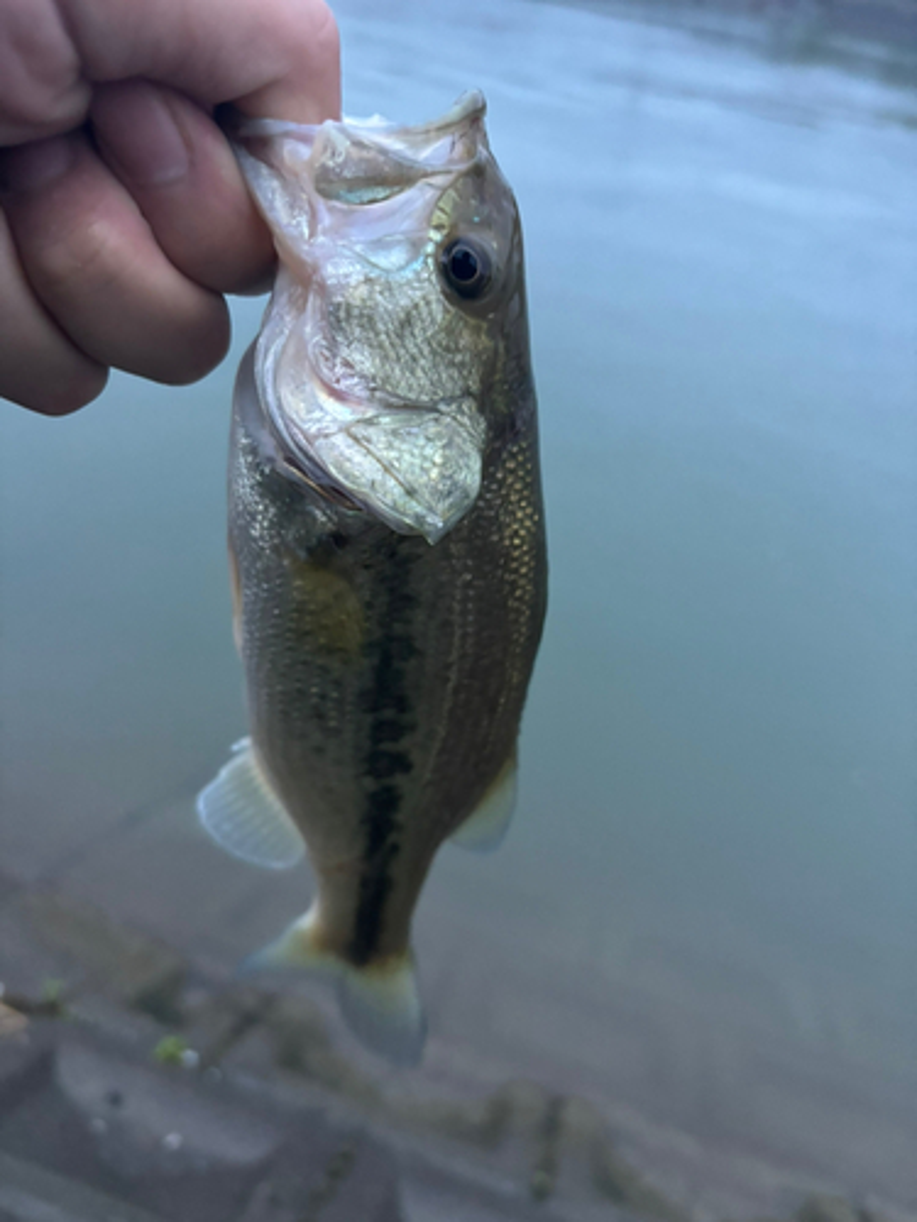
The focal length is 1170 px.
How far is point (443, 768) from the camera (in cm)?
22.8
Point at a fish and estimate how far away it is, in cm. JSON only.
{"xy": [382, 541], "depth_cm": 20.0}
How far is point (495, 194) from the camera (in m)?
0.197
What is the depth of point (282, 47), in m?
0.180
